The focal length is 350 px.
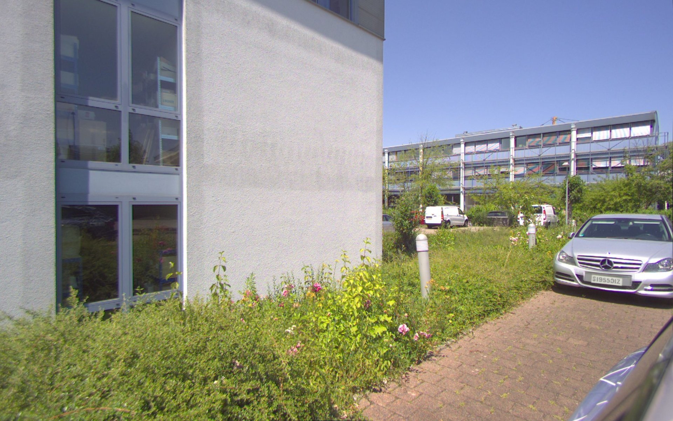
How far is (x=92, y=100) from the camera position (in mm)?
5605

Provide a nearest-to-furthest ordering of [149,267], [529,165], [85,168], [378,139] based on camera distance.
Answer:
[85,168] → [149,267] → [378,139] → [529,165]

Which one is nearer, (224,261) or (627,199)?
(224,261)

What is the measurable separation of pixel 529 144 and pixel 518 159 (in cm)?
196

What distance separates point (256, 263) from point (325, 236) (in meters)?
2.01

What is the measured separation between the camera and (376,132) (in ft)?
33.0

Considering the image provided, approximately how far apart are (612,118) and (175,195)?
138ft

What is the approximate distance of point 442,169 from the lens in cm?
3854

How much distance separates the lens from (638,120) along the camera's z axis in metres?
33.0

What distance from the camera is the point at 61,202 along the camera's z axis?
536cm

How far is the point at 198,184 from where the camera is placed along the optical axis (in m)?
6.62

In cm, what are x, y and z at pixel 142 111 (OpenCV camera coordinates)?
(-331, -160, 610)

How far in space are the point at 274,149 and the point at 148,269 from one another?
3.54m

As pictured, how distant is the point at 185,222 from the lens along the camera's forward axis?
6554 millimetres

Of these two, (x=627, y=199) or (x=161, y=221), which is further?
(x=627, y=199)

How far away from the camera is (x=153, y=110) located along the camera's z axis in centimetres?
622

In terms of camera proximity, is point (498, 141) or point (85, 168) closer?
point (85, 168)

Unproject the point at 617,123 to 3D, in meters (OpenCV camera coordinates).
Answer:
(28.01, -7.85, 34.18)

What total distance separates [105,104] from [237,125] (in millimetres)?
2283

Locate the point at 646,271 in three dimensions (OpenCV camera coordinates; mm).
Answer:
(4949, 980, 5477)

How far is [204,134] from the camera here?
21.8ft

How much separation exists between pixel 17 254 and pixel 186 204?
244 centimetres

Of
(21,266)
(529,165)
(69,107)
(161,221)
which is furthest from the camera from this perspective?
(529,165)
